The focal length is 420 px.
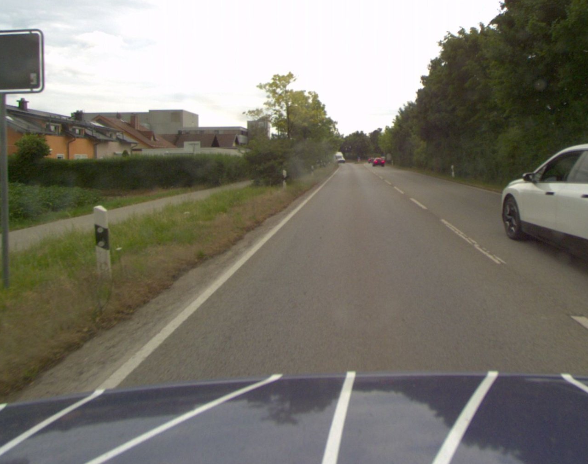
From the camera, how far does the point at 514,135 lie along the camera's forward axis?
17.5 metres

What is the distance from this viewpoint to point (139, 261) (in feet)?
22.4

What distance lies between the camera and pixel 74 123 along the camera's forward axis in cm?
3821

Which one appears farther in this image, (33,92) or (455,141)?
(455,141)

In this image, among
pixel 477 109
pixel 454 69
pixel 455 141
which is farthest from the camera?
pixel 455 141

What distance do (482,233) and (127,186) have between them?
2309 centimetres

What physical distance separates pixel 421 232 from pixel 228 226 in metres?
4.29

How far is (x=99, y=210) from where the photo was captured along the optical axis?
54.9 ft

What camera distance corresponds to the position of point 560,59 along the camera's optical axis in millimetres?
10230

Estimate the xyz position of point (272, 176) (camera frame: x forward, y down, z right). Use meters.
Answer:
(22.48, -3.00, -0.98)

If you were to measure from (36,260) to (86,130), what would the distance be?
37962mm

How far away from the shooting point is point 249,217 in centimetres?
1137

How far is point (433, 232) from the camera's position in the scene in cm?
860

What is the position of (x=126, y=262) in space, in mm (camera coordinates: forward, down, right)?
(6928, 410, -2441)

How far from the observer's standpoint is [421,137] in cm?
4194

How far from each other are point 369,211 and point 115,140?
40.3 m

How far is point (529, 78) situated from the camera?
11.9 m

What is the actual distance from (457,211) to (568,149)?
16.2 ft

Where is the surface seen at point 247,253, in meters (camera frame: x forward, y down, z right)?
(7.80, 0.33, -0.74)

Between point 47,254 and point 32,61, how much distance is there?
507 cm

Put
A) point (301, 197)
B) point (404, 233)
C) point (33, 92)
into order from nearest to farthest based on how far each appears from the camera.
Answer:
point (33, 92) < point (404, 233) < point (301, 197)

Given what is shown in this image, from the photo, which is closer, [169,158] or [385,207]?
[385,207]

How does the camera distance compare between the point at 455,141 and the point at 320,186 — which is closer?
the point at 320,186
